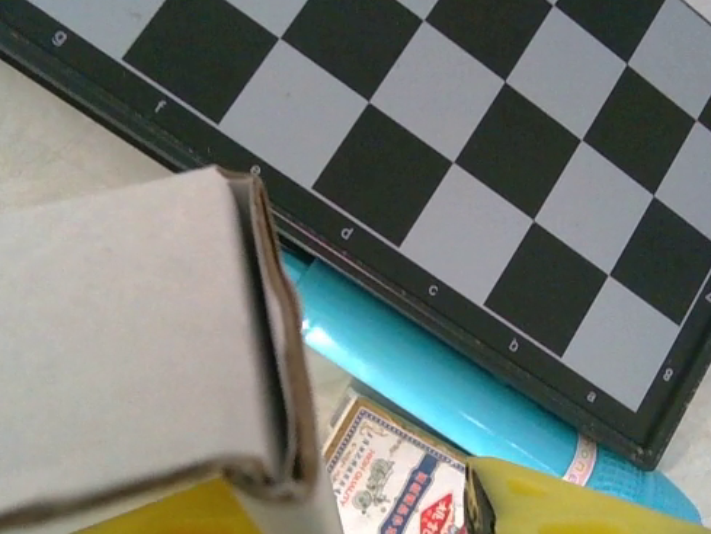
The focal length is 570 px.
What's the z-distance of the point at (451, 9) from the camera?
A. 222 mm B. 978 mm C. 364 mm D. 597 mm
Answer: A. 222 mm
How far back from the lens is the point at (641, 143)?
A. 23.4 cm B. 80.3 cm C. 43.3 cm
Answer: A. 23.4 cm
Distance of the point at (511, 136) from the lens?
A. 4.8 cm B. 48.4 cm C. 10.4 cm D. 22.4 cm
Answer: D. 22.4 cm
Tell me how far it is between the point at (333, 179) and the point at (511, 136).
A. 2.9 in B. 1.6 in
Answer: A. 2.9 in
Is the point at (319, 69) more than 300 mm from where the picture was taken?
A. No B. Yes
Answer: A. No
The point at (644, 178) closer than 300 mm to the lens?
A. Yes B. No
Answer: A. Yes
